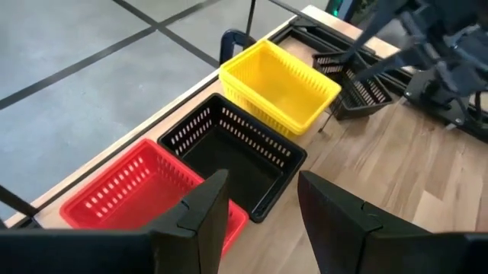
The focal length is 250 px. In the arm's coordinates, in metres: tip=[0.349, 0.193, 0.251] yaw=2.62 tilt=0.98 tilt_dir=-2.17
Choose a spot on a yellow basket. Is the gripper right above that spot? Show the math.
Yellow basket: pixel (275, 87)
Spot straight below the gripper: (230, 271)
Gap right in the image ~ 0.066 m
Gap up in the image ~ 0.287 m
Image right, in the arm's axes = (cos(yaw), sin(yaw)) = (cos(2.62), sin(2.62)) = (-0.867, 0.498)
Image up, in the arm's axes = (-sin(yaw), cos(yaw)) = (-0.498, -0.867)
Move = gap right * image right + gap up * image up = 0.066 * (-0.867, 0.498) + 0.287 * (-0.498, -0.867) = (-0.200, -0.216) m
Target = tip + move = (0.349, 0.193) + (-0.200, -0.216) = (0.149, -0.023) m
Distance to move = sqrt((-0.200)**2 + (-0.216)**2) = 0.294 m
Lined up (within 0.02 m)? 0.294 >= 0.02, so no
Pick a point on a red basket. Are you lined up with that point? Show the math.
Red basket: pixel (141, 186)
Spot straight below the gripper: (230, 271)
Gap right in the image ~ -0.130 m
Gap up in the image ~ 0.100 m
Image right, in the arm's axes = (cos(yaw), sin(yaw)) = (cos(2.62), sin(2.62)) = (-0.867, 0.498)
Image up, in the arm's axes = (-sin(yaw), cos(yaw)) = (-0.498, -0.867)
Move = gap right * image right + gap up * image up = -0.130 * (-0.867, 0.498) + 0.100 * (-0.498, -0.867) = (0.063, -0.151) m
Target = tip + move = (0.349, 0.193) + (0.063, -0.151) = (0.412, 0.042) m
Distance to move = sqrt(0.063**2 + (-0.151)**2) = 0.164 m
Lined up (within 0.02 m)? 0.164 >= 0.02, so no
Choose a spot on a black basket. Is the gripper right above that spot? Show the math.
Black basket: pixel (219, 139)
Spot straight below the gripper: (230, 271)
Gap right in the image ~ -0.028 m
Gap up in the image ~ 0.197 m
Image right, in the arm's axes = (cos(yaw), sin(yaw)) = (cos(2.62), sin(2.62)) = (-0.867, 0.498)
Image up, in the arm's axes = (-sin(yaw), cos(yaw)) = (-0.498, -0.867)
Move = gap right * image right + gap up * image up = -0.028 * (-0.867, 0.498) + 0.197 * (-0.498, -0.867) = (-0.074, -0.185) m
Target = tip + move = (0.349, 0.193) + (-0.074, -0.185) = (0.275, 0.008) m
Distance to move = sqrt((-0.074)**2 + (-0.185)**2) = 0.199 m
Lined up (within 0.02 m)? 0.199 >= 0.02, so no
